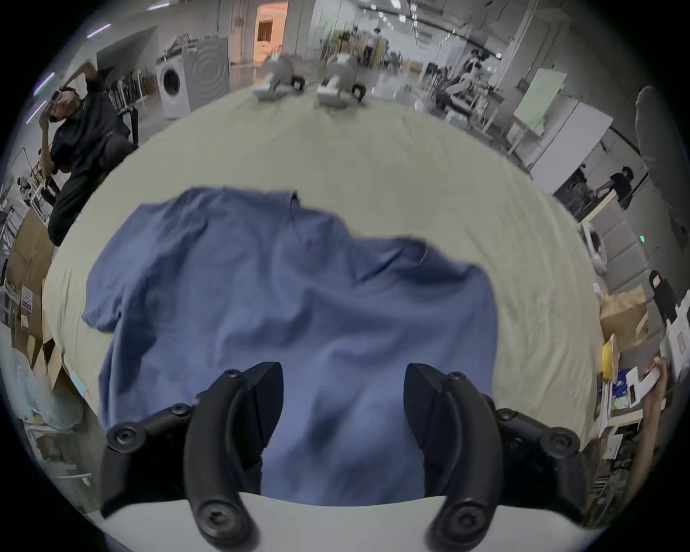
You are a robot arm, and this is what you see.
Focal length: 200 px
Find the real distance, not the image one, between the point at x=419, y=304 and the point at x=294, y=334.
approximately 13.8 centimeters

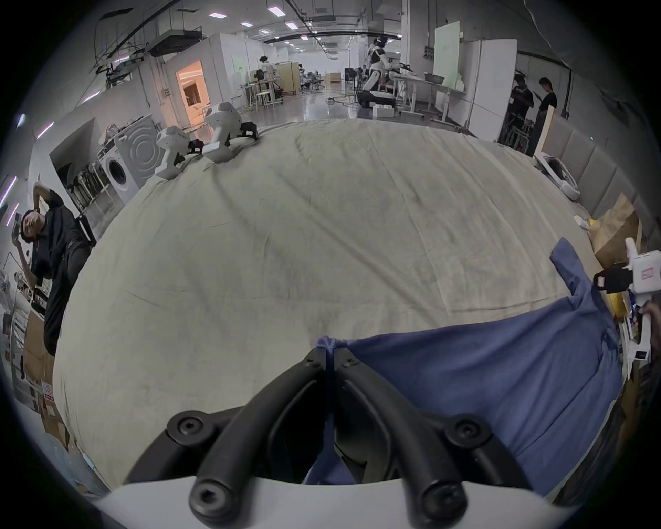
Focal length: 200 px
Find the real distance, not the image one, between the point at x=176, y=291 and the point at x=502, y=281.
approximately 47.1 centimeters

